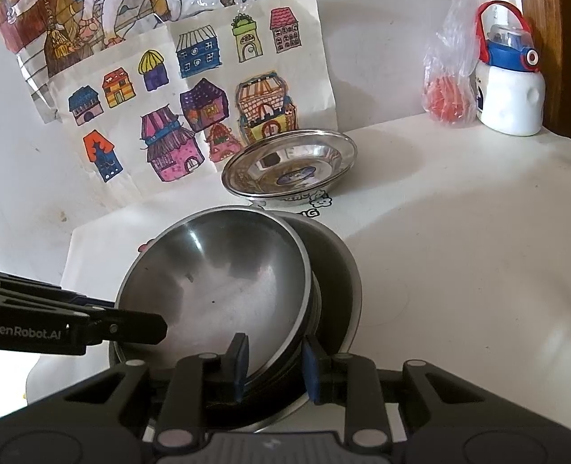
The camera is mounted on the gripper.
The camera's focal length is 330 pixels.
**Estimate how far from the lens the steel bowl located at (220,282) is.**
201 mm

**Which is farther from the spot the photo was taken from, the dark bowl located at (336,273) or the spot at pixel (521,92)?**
the spot at pixel (521,92)

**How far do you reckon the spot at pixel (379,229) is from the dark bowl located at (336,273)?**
153 mm

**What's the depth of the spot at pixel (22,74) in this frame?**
313 mm

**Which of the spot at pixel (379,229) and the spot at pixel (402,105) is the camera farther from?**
the spot at pixel (402,105)

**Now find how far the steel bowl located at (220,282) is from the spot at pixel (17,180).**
452 mm

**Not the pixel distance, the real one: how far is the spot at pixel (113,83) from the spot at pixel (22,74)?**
148 mm

